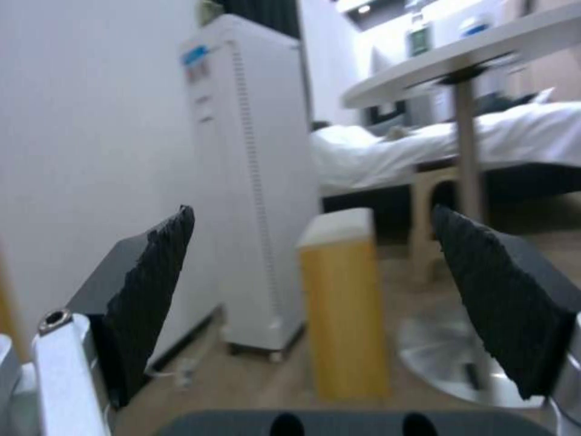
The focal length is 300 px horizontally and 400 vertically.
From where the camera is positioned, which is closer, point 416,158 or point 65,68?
point 65,68

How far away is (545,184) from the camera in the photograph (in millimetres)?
1596

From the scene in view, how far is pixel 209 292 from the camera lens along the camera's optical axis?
1674 mm

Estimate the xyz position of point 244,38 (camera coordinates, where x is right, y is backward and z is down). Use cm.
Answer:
(-15.9, -103.3, -46.8)

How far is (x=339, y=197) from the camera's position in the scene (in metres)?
2.234

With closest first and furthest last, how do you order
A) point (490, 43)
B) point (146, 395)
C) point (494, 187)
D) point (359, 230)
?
point (490, 43), point (359, 230), point (146, 395), point (494, 187)

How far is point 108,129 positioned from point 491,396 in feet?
5.050

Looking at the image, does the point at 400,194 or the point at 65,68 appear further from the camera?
the point at 400,194

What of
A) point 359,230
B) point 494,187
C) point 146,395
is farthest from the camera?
point 494,187

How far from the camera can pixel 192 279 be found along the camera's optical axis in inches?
62.00

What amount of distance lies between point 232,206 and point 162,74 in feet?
2.402

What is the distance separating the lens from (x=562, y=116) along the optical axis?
4.897 feet

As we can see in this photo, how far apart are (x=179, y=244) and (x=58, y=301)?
1.277 metres

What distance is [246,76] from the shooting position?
1033 mm

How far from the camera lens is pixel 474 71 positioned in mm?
777

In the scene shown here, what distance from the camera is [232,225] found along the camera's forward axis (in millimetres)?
1166

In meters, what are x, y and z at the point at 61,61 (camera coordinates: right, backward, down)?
(-0.864, -1.108, -0.438)

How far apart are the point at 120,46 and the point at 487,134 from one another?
191.7 centimetres

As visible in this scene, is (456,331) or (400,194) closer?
(456,331)

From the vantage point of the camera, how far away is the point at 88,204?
45.62 inches

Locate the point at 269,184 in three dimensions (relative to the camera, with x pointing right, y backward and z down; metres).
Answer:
(-0.081, -1.130, -0.090)

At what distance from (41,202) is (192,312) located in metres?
0.762

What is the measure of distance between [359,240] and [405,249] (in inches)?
48.04
